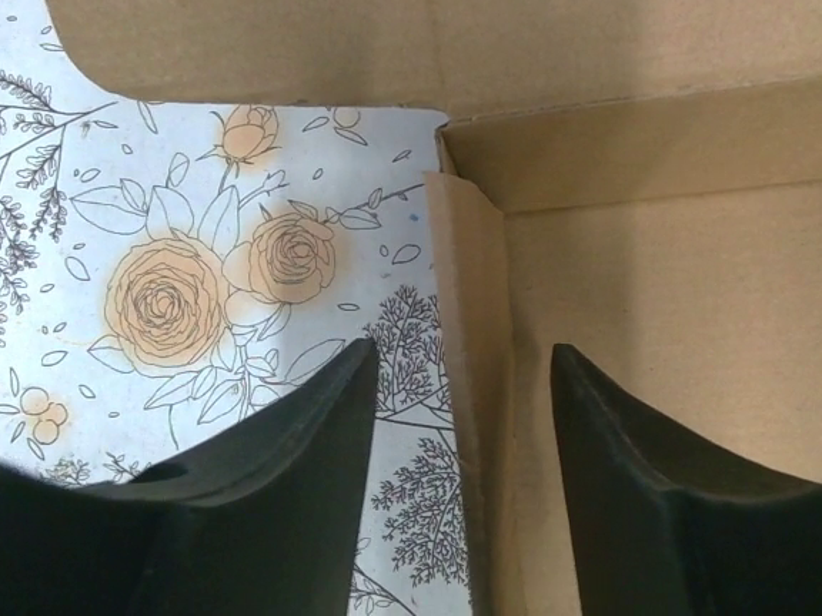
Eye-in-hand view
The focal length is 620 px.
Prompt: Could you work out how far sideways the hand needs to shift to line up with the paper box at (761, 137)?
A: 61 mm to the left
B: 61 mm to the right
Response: B: 61 mm to the right

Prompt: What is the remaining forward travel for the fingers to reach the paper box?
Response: 22 mm

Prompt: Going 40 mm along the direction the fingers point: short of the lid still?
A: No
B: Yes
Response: A: No

